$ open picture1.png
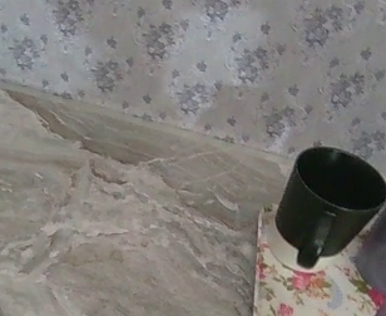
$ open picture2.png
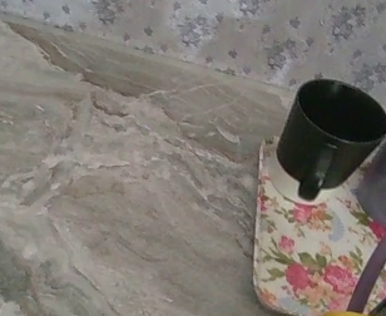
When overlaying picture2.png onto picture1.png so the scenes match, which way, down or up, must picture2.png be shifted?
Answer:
Down.
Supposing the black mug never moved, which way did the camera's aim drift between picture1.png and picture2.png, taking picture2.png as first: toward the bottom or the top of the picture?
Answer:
The top.
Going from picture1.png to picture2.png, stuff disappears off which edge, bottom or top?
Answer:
Top.
